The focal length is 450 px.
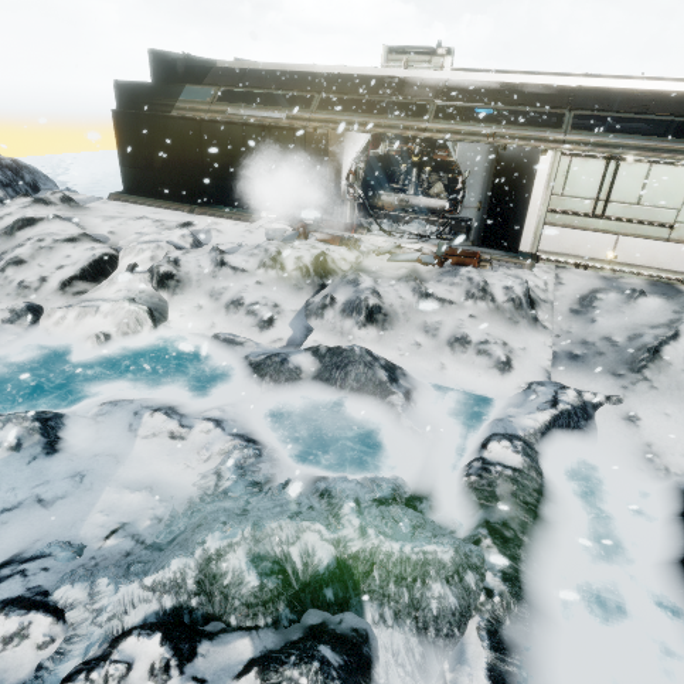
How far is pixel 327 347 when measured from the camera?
892cm

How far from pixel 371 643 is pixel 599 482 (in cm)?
428

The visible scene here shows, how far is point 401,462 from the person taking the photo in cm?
684

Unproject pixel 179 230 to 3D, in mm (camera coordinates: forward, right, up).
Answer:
(12220, -4389, 3047)

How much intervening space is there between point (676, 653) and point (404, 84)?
14.7 meters

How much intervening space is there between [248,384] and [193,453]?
6.34 ft

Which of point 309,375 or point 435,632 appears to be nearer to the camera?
point 435,632

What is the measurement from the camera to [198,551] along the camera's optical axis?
4632 millimetres

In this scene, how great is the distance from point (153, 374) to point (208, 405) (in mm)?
1749

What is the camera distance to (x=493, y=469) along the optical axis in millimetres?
6206

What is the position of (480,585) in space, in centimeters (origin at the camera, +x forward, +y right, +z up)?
(475, 143, -250)

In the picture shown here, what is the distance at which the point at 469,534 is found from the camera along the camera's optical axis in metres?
5.47

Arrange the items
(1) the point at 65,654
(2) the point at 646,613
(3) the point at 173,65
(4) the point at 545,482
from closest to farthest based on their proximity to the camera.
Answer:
(1) the point at 65,654
(2) the point at 646,613
(4) the point at 545,482
(3) the point at 173,65

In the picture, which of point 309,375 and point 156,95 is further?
point 156,95

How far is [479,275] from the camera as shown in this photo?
10197mm

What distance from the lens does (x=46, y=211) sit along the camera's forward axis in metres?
13.7

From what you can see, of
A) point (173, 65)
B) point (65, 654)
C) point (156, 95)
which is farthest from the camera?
point (173, 65)

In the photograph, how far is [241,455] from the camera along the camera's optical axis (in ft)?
20.9

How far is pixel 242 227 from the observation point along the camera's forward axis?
13.9m

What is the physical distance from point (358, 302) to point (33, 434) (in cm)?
593

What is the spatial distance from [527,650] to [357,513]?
207cm

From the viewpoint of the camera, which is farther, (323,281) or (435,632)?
(323,281)

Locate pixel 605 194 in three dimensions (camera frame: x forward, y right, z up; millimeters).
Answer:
(11019, 6588, 3700)
